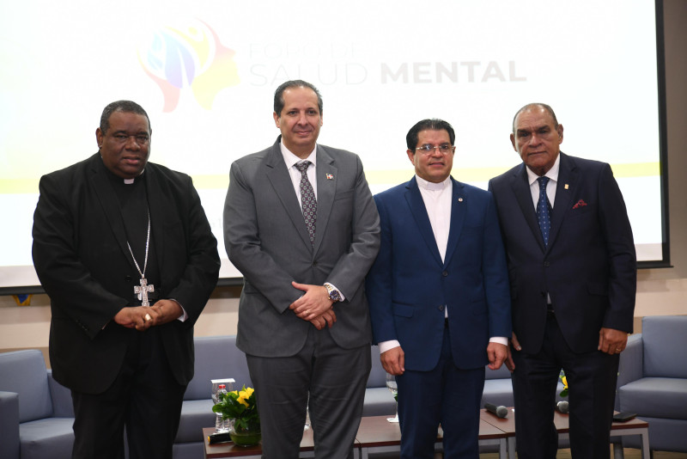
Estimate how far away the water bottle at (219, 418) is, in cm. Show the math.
Edges: (220, 384), (222, 432)
Physical size parallel to the image plane ≈ 27.0 cm
Size in pixels = √((222 − 220)² + (432 − 384)²) = 48 px
Focal length ≈ 690 px
Distance = focal length × physical size ÷ size in pixels = 690 × 27.0 ÷ 48 = 388.1 cm
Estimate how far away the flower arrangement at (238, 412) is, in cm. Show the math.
Edges: (212, 408), (257, 408)
Physical size parallel to the image plane ≈ 23.3 cm
Size in pixels = 257 − 212 = 45 px
Distance = focal length × physical size ÷ size in pixels = 690 × 23.3 ÷ 45 = 357.3 cm
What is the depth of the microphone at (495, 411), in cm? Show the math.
Edges: (483, 407), (508, 412)
Physical size parallel to the image plane ≈ 14.0 cm
Size in pixels = √((508 − 483)² + (412 − 407)²) = 25 px
Distance = focal length × physical size ÷ size in pixels = 690 × 14.0 ÷ 25 = 386.4 cm
